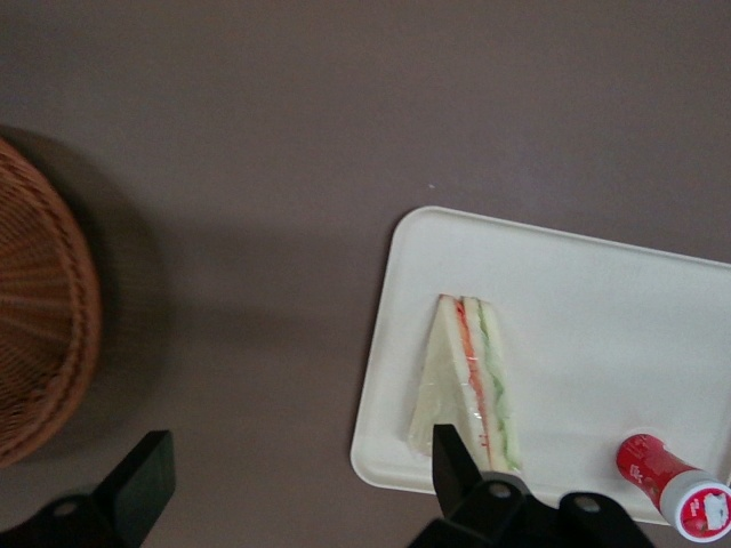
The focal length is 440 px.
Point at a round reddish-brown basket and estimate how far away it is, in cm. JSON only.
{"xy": [34, 331], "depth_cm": 37.0}
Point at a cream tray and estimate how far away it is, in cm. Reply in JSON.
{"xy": [594, 308], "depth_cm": 40.6}
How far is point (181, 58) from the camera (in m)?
0.356
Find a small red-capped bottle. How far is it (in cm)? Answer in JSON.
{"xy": [674, 480], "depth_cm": 36.5}
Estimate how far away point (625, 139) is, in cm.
38.4
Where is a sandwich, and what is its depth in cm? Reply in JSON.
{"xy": [468, 371], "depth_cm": 35.3}
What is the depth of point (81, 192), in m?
0.368
